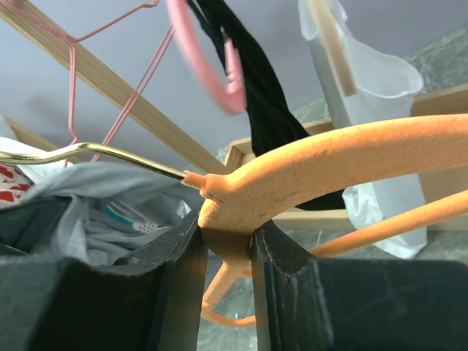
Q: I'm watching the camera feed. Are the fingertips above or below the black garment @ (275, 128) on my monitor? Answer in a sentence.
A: In the photo, the fingertips are below the black garment @ (275, 128).
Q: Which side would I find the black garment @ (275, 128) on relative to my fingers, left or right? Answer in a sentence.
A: Compared with the jaws, the black garment @ (275, 128) is off to the right.
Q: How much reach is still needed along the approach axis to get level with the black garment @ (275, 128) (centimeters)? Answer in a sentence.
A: For the fingertips to be even with the black garment @ (275, 128), the arm must advance 23.3 cm.
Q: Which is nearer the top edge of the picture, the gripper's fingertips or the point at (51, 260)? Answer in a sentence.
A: The gripper's fingertips are nearer the top of the picture than the point at (51, 260).
